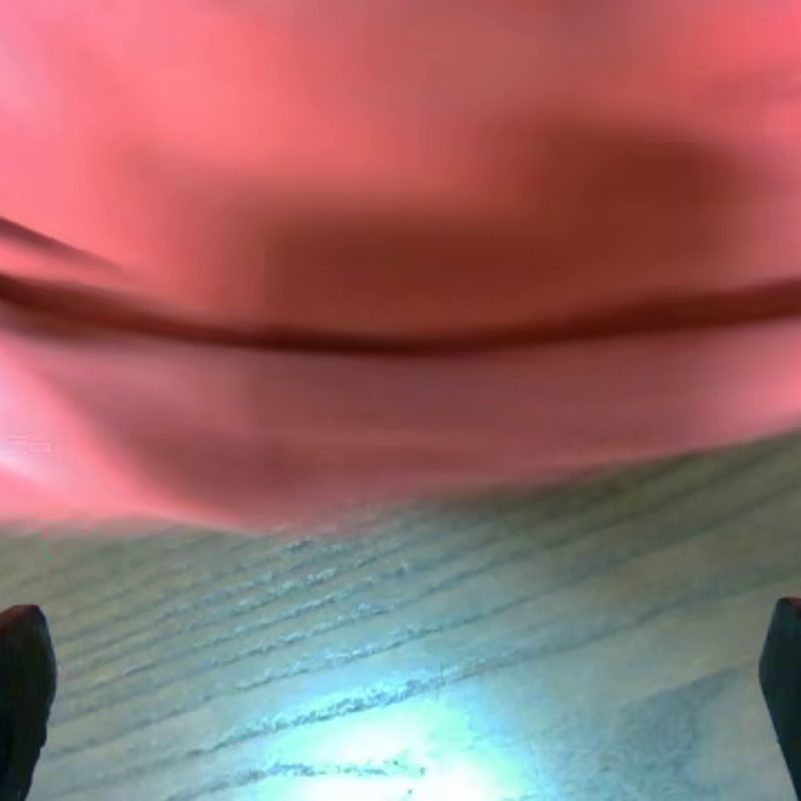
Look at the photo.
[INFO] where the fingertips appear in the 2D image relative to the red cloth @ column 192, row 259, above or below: Below.
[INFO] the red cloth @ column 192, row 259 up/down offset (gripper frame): Up: 2.8 centimeters.
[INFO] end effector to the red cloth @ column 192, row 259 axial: 10.3 centimeters.
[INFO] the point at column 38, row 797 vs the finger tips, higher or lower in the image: Lower.
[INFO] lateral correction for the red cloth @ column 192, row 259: Left.
